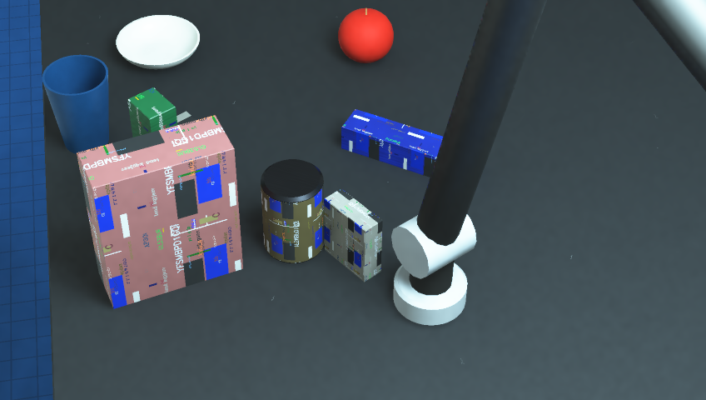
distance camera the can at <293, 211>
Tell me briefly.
About 1.51 m.

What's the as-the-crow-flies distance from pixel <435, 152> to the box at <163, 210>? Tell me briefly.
Close to 0.39 m.

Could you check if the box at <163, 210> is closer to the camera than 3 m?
yep

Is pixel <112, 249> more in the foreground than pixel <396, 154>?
yep

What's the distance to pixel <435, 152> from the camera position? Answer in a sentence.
It's 1.67 m away.

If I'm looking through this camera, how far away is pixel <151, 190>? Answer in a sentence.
I'd estimate 1.43 m.

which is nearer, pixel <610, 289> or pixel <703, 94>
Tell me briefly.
Looks like pixel <610, 289>.

